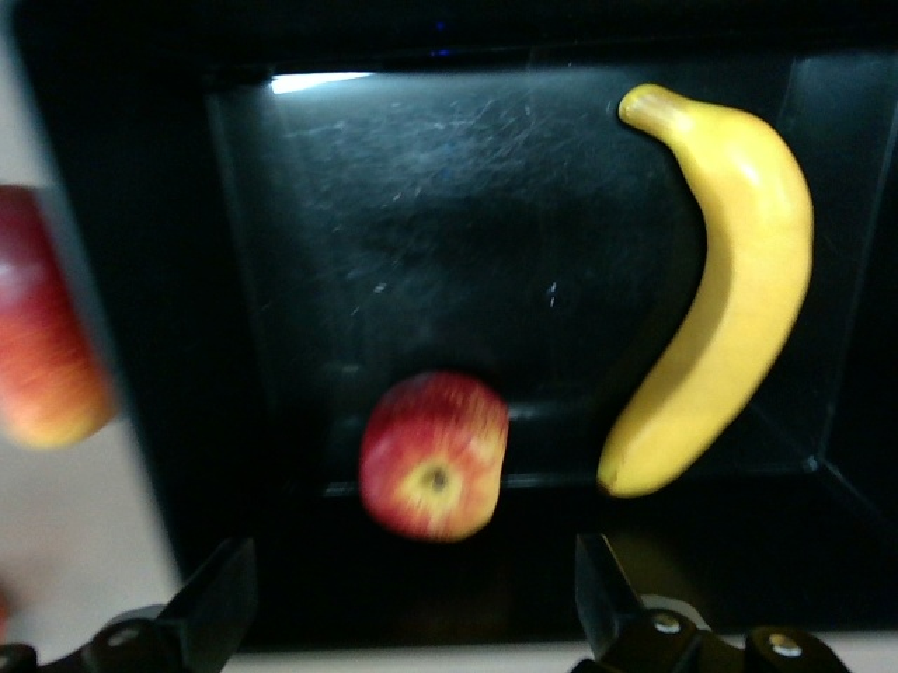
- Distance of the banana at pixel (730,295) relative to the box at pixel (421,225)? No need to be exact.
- roughly 0.14 m
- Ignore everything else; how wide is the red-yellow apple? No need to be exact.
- roughly 0.06 m
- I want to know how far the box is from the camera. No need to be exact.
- roughly 0.25 m
